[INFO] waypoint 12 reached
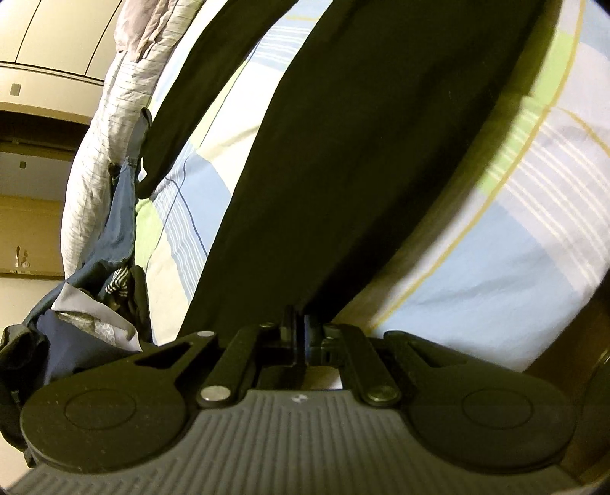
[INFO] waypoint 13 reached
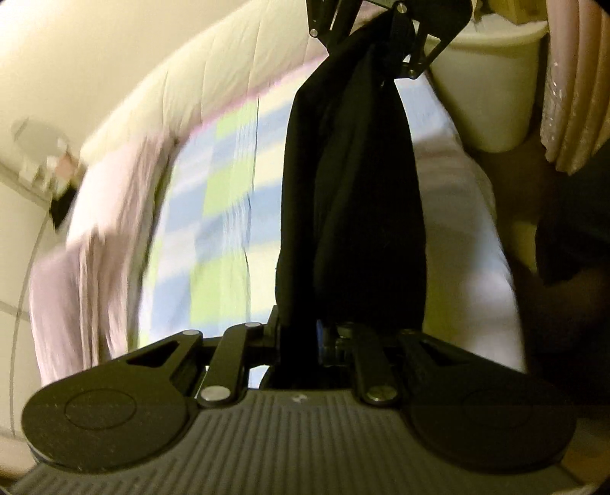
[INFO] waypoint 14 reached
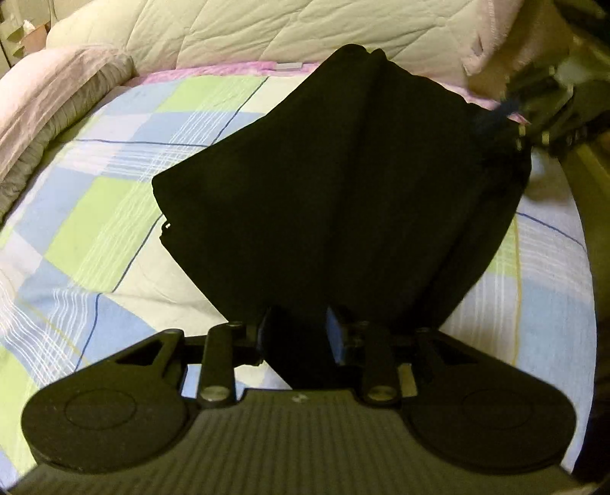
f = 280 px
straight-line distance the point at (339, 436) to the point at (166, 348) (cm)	6.0
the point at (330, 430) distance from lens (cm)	5.0
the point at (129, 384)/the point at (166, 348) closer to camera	point at (129, 384)
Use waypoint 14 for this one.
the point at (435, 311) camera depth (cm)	17.6
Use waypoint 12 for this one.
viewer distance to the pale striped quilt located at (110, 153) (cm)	60.2
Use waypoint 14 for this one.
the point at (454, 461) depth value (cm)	3.7
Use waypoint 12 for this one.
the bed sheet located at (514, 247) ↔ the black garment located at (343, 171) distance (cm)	12.8
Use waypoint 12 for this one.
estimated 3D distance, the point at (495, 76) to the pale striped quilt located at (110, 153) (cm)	81.6
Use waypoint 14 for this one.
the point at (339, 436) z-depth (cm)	4.8
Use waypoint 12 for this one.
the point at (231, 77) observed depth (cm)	33.5
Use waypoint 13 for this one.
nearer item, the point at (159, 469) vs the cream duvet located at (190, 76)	point at (159, 469)
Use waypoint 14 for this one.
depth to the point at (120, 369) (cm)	6.2
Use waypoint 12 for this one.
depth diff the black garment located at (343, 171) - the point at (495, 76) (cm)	7.8
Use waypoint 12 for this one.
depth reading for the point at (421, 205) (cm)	16.2
